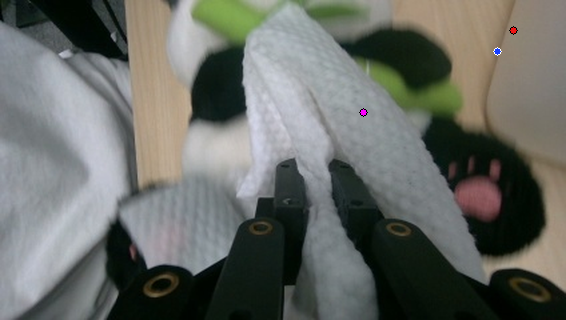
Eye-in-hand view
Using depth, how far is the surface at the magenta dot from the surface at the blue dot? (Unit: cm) 19.0 cm.
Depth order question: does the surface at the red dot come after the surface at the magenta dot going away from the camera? Yes.
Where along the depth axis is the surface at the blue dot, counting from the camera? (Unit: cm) 22.2 cm.
